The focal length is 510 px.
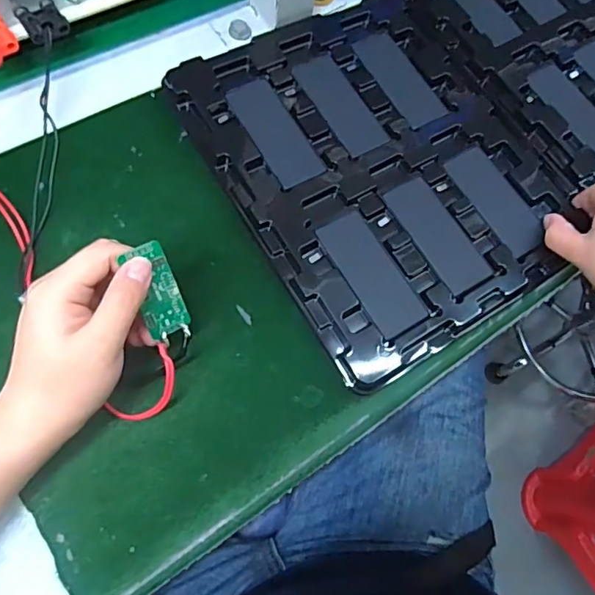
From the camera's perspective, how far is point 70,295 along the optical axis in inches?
10.56

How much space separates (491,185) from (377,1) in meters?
0.192

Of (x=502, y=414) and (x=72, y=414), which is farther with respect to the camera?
(x=502, y=414)

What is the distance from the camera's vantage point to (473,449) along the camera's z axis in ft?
1.838

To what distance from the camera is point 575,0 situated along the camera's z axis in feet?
1.449

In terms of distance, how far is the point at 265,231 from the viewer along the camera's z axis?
352 millimetres

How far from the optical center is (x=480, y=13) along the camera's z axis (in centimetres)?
42.6

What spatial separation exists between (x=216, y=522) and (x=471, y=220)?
26.4 centimetres

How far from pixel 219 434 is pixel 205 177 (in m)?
0.182

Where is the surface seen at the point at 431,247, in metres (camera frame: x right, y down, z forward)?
(0.097, -0.036, 0.362)

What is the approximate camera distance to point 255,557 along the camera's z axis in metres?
0.524

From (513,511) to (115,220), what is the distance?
110.8cm

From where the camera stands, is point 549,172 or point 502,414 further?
point 502,414

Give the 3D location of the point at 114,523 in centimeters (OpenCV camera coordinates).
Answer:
(-10.4, 12.9, 30.6)

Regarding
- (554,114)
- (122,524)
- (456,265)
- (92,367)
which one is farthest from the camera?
(554,114)

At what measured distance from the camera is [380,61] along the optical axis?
1.348 ft

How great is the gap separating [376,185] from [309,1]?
0.573 feet

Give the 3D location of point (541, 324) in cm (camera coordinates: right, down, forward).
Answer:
(55.2, 6.1, 112.8)

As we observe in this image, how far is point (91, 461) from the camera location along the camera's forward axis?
316mm

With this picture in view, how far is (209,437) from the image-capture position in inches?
12.79

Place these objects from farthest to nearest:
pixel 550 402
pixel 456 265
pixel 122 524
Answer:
pixel 550 402
pixel 456 265
pixel 122 524

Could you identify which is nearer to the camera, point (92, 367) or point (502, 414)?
point (92, 367)

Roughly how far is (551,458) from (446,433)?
721mm
